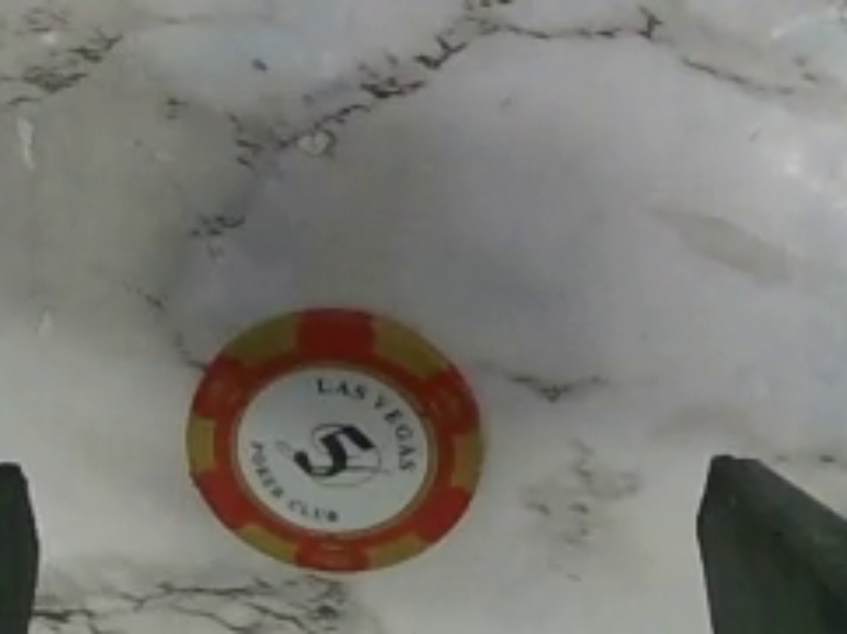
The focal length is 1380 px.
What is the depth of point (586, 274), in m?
0.174
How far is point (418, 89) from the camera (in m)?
0.165
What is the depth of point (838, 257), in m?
0.171
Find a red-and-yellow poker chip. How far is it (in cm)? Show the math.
Position in the image: (330, 425)
Opposite edges: (187, 439), (481, 439)
Size in the image = 481 - 187 = 294 px
Physical size ≈ 4.0 cm
Distance = focal length · physical size / size in the image = 1380 · 4.0 / 294 = 18.8 cm
